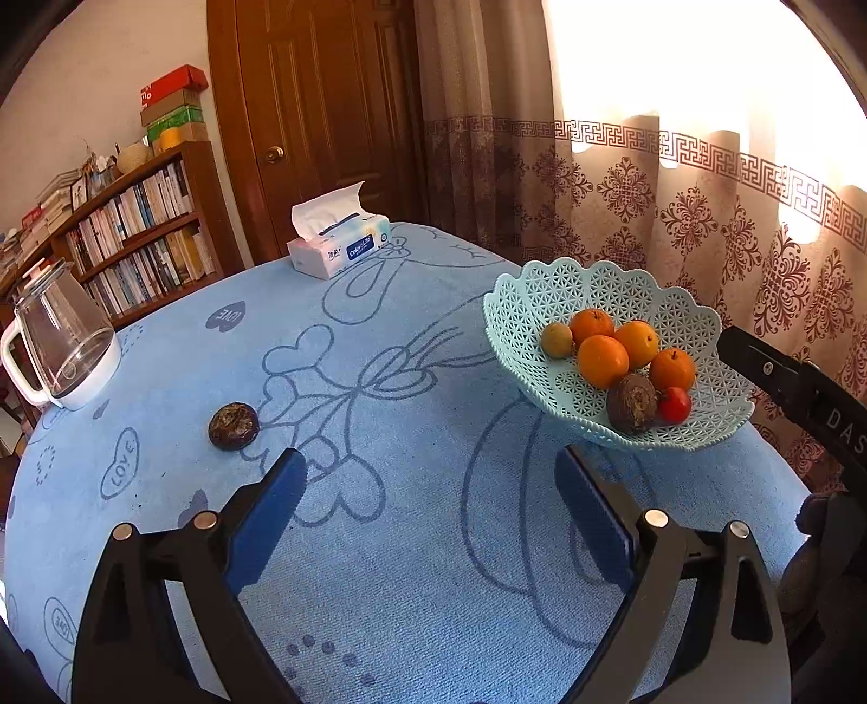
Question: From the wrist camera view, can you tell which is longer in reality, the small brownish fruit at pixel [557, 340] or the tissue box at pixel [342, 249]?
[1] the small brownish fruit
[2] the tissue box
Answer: 2

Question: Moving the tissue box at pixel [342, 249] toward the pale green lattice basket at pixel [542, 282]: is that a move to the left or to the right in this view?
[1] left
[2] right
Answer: 2

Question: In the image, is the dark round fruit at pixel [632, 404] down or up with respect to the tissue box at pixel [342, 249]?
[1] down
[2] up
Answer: 1

